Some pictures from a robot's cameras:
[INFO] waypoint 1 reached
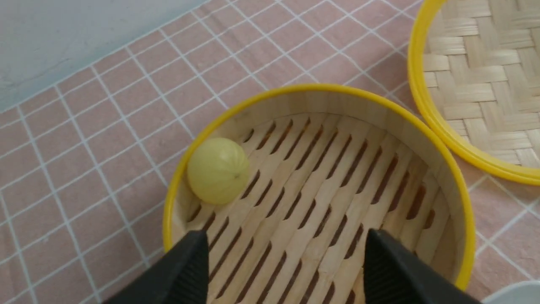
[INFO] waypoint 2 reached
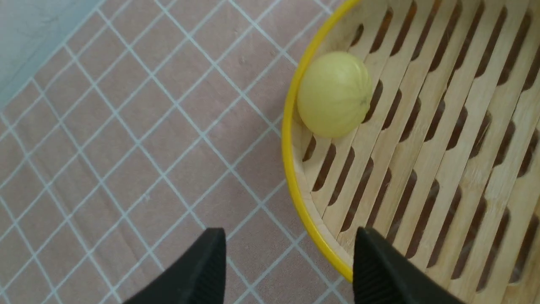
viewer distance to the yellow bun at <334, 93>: 23 cm.
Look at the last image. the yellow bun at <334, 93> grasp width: 5 cm.
